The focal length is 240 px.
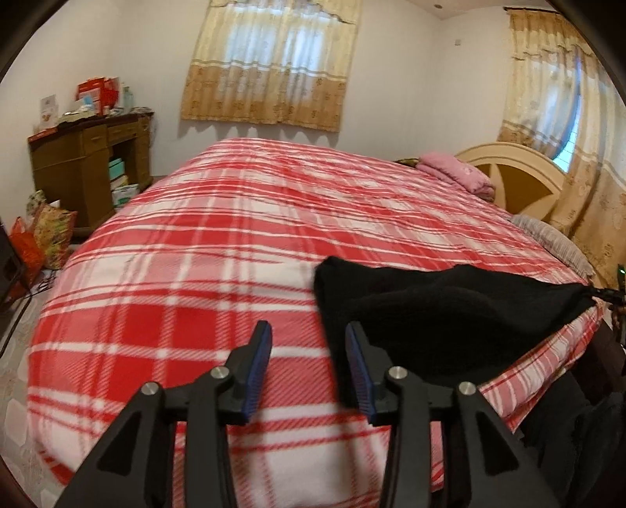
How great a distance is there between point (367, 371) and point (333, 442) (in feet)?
0.205

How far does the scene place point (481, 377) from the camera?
0.459ft

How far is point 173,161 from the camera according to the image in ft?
6.266

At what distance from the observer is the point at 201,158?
0.611 m

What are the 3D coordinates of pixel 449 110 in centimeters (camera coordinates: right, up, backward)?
(142.8, 155.6, -168.3)

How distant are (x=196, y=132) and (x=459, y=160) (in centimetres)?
224.7

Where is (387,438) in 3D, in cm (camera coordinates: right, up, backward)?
(4.9, -10.3, -11.1)

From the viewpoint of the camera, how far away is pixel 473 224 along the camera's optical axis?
620 mm

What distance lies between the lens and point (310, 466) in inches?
3.56

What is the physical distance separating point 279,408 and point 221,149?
2.892 feet

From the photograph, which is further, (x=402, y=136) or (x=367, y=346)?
(x=402, y=136)

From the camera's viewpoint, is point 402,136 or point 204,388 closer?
point 204,388

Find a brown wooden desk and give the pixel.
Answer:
(90, 167)

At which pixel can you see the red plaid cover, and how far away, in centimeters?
[234,234], 24.9 centimeters

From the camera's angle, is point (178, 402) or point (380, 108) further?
point (380, 108)

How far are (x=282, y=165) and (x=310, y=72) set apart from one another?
183.7 cm

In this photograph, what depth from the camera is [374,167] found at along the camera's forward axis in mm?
1078

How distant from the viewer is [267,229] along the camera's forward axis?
275 millimetres

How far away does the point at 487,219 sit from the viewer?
2.605 ft
